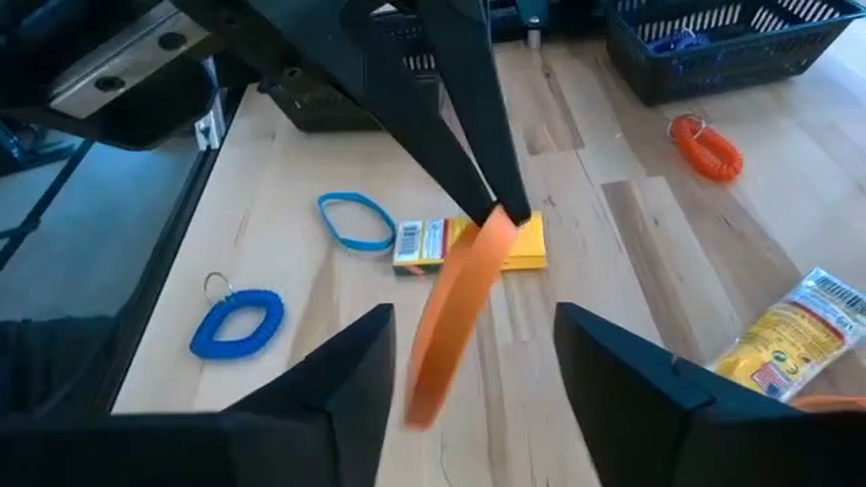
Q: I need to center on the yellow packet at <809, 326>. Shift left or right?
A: right
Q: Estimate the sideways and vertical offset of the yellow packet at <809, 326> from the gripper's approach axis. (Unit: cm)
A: 16.4 to the right and 5.4 down
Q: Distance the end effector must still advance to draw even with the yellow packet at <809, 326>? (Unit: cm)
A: 8.5
